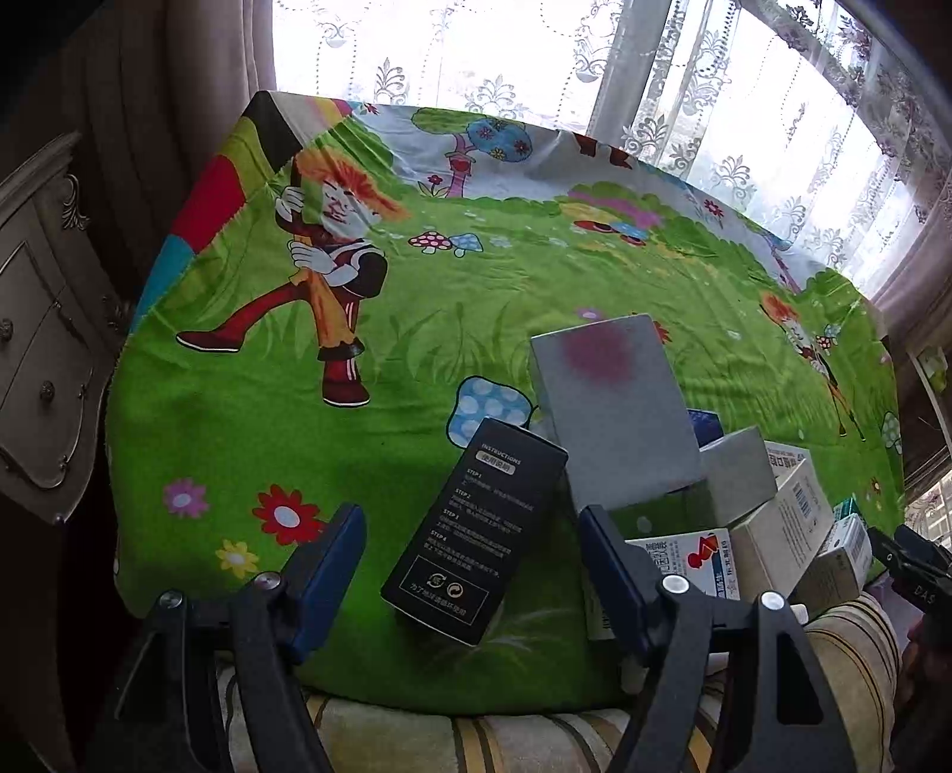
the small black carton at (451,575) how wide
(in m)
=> That'd be about 0.037 meters.
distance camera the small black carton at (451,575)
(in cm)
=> I'd say 11.7 centimeters.
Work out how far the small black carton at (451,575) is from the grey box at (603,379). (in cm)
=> Around 10.8 centimeters.
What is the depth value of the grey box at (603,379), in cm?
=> Maybe 16.2 centimeters.
